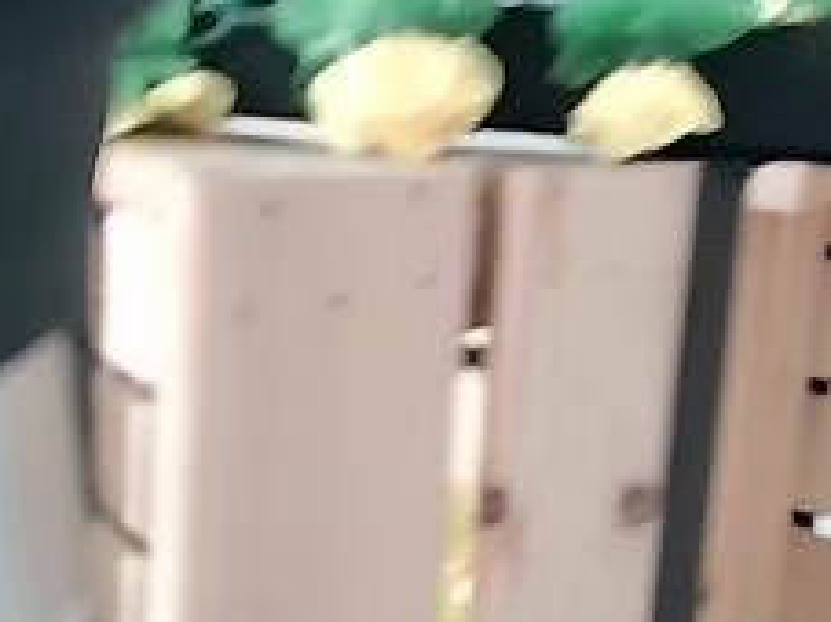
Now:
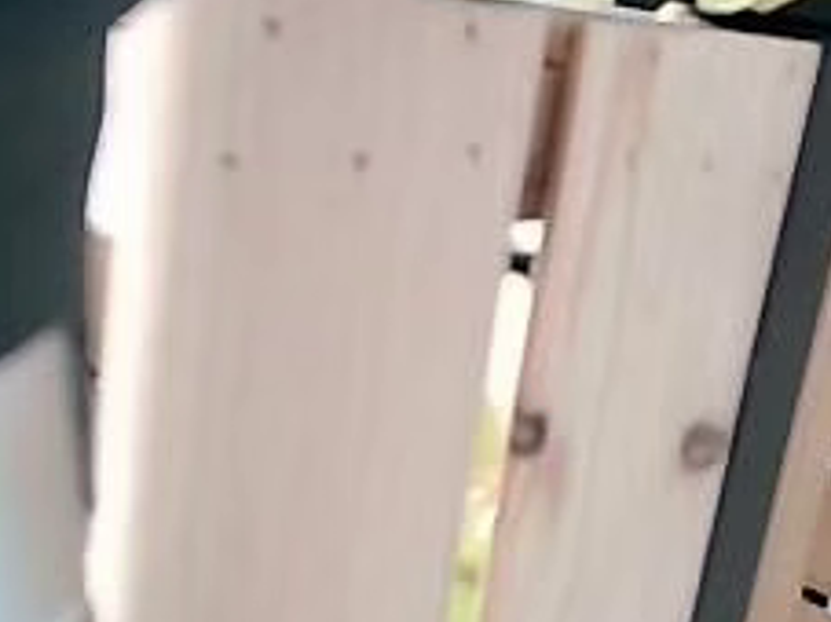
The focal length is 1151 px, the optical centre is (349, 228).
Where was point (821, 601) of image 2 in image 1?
out of view
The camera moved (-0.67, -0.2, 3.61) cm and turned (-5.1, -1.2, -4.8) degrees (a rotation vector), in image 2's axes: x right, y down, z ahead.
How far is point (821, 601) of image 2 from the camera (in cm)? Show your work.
Match in image 1: out of view, so can't triangulate
Depth by eye ≈ 59.0 cm
